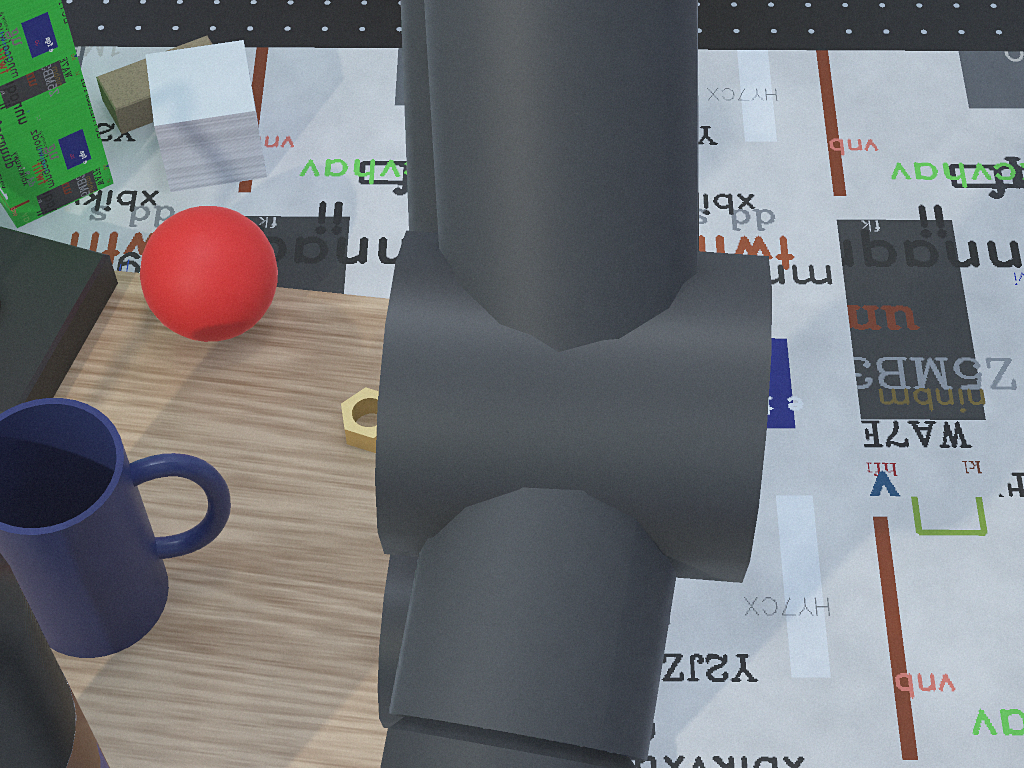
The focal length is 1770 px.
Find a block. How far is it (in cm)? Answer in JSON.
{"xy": [205, 116], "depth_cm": 90.1}
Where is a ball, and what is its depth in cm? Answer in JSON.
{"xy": [208, 273], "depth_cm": 83.4}
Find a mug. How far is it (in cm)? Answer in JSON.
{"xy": [102, 550], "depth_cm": 72.3}
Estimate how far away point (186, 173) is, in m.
0.931
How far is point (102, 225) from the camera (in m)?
0.928
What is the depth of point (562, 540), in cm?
34.0
